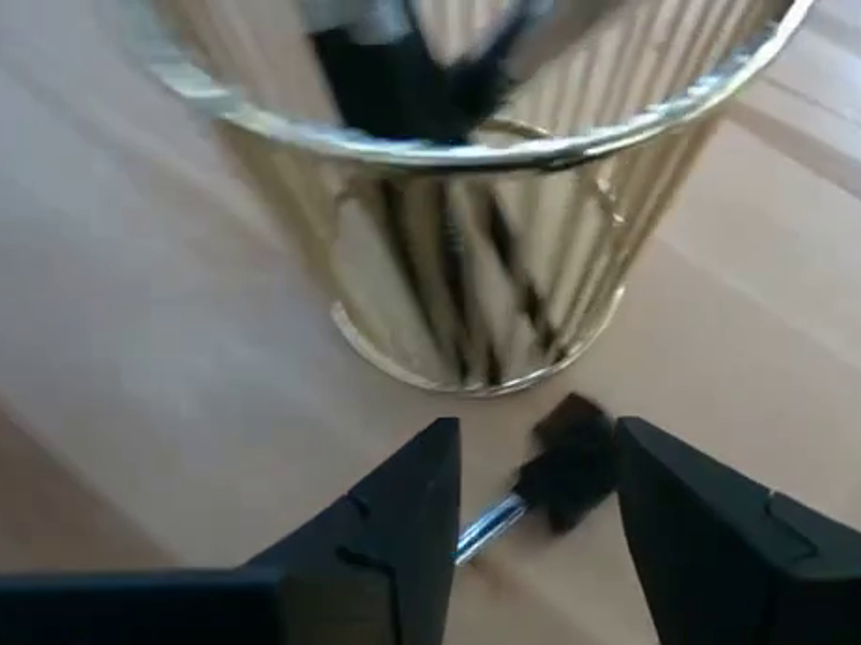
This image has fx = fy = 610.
the brush at <563, 485> left/right from fingers	right: 5 mm
vertical TCP jog to the brush at <563, 485> in wrist frame	down: 22 mm
the brush at <563, 485> z distance from camera	134 mm
